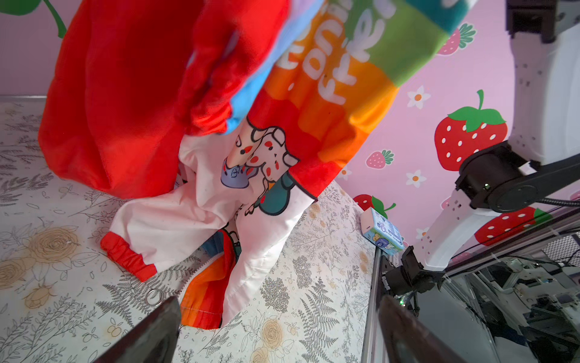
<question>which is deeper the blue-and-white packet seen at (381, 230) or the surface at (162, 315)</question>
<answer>the blue-and-white packet seen at (381, 230)</answer>
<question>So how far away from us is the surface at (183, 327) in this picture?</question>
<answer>8.5 centimetres</answer>
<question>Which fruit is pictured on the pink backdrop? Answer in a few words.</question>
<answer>Red and pink strawberries</answer>
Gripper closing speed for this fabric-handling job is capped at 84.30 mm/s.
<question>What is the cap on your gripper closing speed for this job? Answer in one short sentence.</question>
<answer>The gripper closing speed is capped at 84.30 mm/s.</answer>
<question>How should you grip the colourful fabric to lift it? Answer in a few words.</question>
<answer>Pinch a fold or edge firmly</answer>
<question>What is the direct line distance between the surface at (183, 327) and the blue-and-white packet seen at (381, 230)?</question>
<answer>66.7 centimetres</answer>
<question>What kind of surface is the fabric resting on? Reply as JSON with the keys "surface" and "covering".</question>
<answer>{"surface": "table", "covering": "floral-patterned"}</answer>
